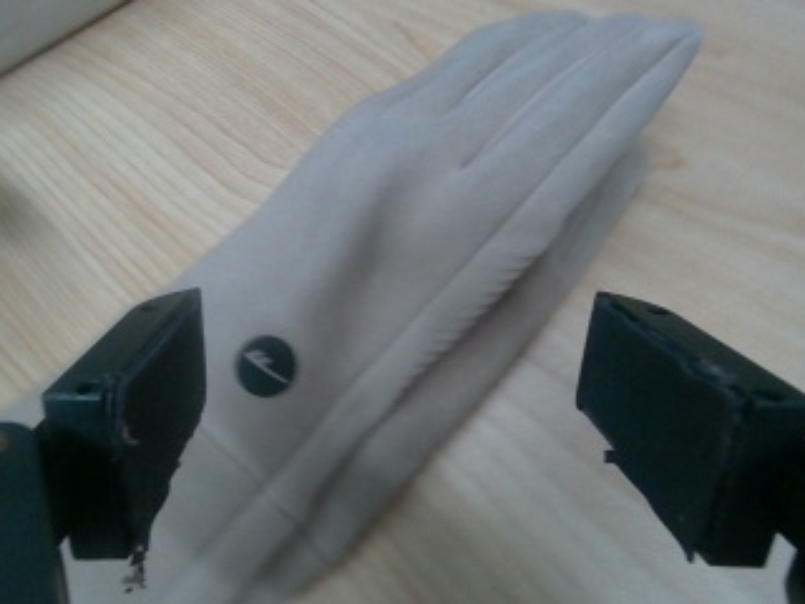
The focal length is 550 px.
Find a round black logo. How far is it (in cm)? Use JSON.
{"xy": [267, 358], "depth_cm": 13.5}
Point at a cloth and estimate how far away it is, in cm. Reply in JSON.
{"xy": [393, 275], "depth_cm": 15.0}
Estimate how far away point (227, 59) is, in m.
0.256
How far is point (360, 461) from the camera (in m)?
0.144
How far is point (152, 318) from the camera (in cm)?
8.7
